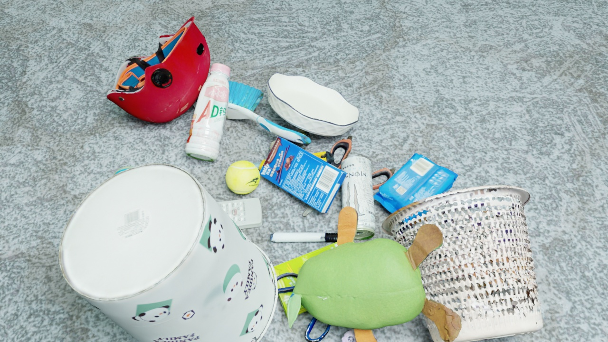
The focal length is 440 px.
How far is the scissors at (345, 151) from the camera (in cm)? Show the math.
Edge pixels: (307, 208), (392, 175)
True size across the view ≈ 18.0 cm
Apparent size = sqrt((392 - 307)^2 + (208 - 175)^2) = 91 px
Depth = focal length * true size / apparent size = 440 * 18.0 / 91 = 87.0 cm
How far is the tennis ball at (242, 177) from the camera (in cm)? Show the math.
Edge pixels: (225, 177), (260, 177)
True size across the view ≈ 6.8 cm
Apparent size = 260 - 225 = 35 px
Depth = focal length * true size / apparent size = 440 * 6.8 / 35 = 85.5 cm
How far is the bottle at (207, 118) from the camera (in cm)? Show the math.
Edge pixels: (219, 63), (200, 159)
True size across the view ≈ 20.1 cm
Apparent size = sqrt((219 - 200)^2 + (159 - 63)^2) = 98 px
Depth = focal length * true size / apparent size = 440 * 20.1 / 98 = 90.2 cm
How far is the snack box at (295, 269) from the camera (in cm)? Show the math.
Edge pixels: (274, 269), (338, 244)
True size across the view ≈ 11.5 cm
Apparent size = sqrt((338 - 274)^2 + (269 - 244)^2) = 69 px
Depth = focal length * true size / apparent size = 440 * 11.5 / 69 = 73.3 cm
